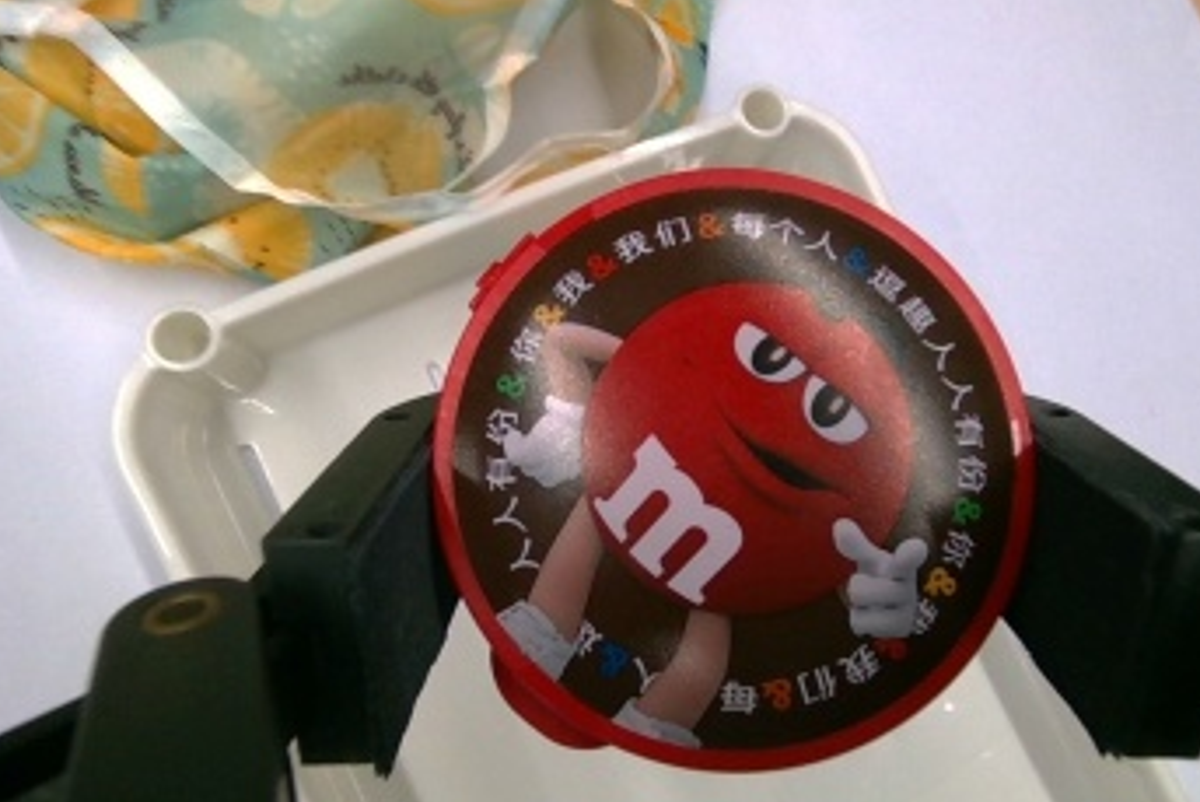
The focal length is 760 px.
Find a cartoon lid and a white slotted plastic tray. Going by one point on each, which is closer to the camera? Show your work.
Cartoon lid: pixel (736, 439), depth ≈ 8.1 cm
White slotted plastic tray: pixel (260, 379), depth ≈ 21.2 cm
Depths: 8.1 < 21.2
Answer: cartoon lid
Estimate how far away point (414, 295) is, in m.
0.22
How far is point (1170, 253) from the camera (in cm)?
29.1
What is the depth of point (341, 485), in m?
0.07
